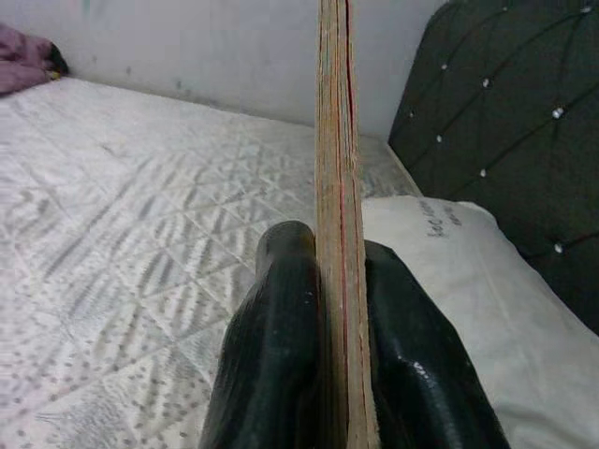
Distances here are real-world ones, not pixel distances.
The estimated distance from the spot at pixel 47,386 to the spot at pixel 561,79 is 0.938 meters.
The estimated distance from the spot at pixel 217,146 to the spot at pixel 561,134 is 0.871 meters.
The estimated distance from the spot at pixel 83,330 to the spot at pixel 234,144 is 0.800 meters.
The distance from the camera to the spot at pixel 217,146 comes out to 1.162 meters.
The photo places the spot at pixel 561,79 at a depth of 0.703 meters.
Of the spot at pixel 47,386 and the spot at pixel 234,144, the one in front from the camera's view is the spot at pixel 47,386.
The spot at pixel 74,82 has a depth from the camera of 1.386 meters.
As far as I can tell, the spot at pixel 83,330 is 0.516 meters from the camera.
